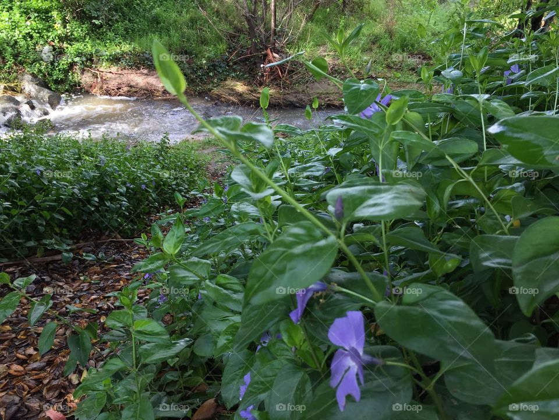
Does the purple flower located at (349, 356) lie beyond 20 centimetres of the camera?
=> Yes
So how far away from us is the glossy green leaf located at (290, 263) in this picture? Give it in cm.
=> 26.2 centimetres
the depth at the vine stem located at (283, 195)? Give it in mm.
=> 280 millimetres
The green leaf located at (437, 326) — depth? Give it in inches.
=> 10.2 inches
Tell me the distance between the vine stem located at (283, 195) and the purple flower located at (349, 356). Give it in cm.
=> 9.7 centimetres
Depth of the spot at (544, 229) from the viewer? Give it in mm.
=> 270 millimetres
